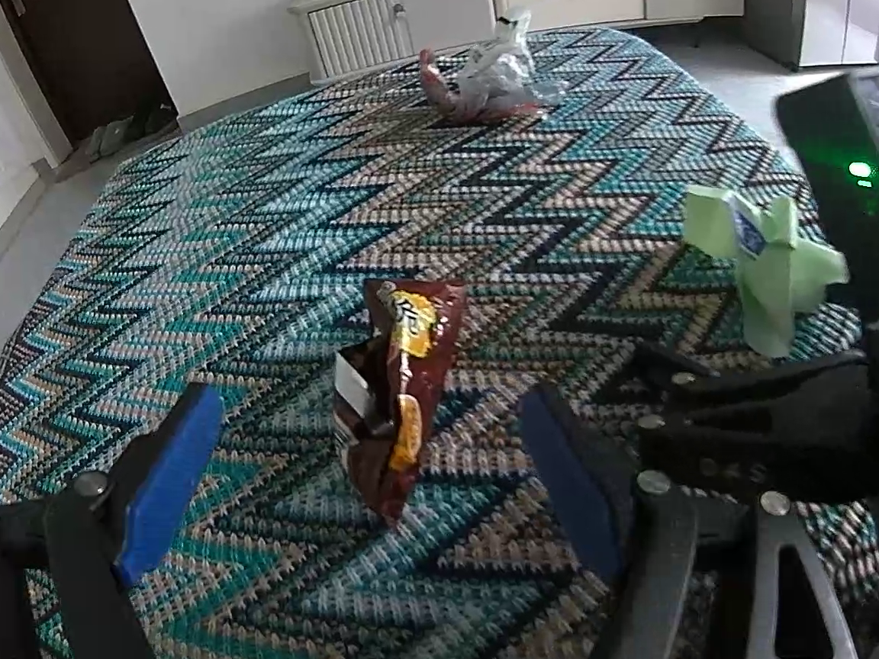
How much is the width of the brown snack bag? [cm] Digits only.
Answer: 4.0
